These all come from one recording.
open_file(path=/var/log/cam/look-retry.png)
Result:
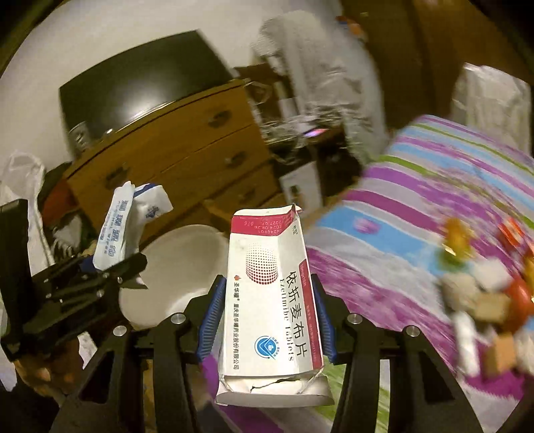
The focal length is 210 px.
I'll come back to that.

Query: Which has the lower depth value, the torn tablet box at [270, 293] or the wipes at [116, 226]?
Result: the torn tablet box
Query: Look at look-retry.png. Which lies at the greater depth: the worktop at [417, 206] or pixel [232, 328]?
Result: the worktop at [417, 206]
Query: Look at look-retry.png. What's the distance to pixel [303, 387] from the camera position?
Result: about 75 mm
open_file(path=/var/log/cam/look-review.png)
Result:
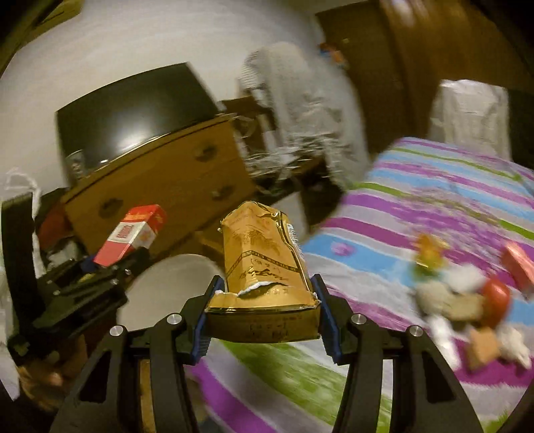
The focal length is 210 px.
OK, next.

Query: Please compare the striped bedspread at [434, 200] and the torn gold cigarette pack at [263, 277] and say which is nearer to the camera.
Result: the torn gold cigarette pack
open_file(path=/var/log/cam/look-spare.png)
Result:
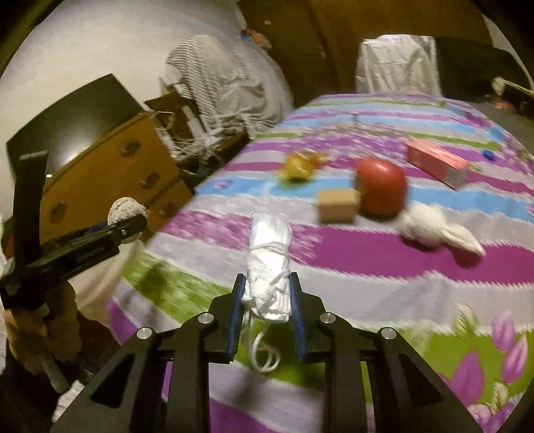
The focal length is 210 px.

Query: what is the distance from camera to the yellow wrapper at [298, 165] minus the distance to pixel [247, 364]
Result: about 187 mm
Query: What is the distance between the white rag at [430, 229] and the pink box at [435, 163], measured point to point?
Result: about 181 mm
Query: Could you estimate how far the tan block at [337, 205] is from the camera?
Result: about 219 mm
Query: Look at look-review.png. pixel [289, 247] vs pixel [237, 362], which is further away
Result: pixel [237, 362]
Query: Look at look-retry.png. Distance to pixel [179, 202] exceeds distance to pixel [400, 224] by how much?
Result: about 429 mm
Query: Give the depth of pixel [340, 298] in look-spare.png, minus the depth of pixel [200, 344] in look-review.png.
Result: 86 mm
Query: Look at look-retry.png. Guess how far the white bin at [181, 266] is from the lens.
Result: about 475 mm
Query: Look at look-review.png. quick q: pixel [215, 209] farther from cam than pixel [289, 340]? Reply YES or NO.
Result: YES
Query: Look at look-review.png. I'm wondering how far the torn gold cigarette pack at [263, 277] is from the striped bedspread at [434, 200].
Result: about 545 mm
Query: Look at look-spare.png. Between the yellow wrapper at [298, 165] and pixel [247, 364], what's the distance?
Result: about 287 mm
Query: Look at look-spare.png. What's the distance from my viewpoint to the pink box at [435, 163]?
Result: about 235 mm
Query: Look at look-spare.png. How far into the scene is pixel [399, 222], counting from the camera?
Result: about 176 mm
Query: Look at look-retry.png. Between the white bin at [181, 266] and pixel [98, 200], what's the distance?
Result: about 405 mm
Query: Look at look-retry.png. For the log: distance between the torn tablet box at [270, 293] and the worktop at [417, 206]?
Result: about 362 mm
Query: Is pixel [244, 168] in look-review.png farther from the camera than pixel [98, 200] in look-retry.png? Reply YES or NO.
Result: YES
